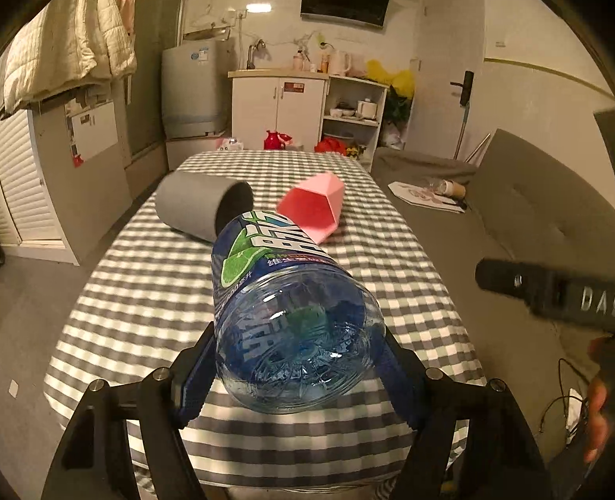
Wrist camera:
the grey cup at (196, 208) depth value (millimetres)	214
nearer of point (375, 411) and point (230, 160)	point (375, 411)
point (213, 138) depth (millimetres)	1626
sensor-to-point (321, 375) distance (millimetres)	88
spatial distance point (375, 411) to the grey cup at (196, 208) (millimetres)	231
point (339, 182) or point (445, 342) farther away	point (339, 182)
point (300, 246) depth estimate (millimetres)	113
